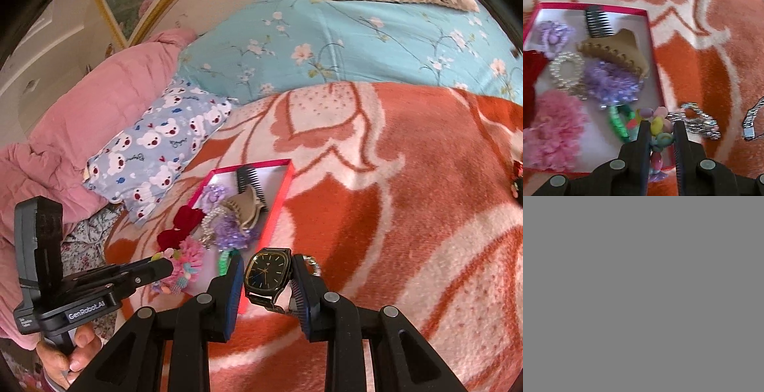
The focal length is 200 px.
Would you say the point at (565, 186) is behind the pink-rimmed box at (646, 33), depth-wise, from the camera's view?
no

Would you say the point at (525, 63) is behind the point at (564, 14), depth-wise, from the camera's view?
no

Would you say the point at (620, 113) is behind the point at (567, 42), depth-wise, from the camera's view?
no

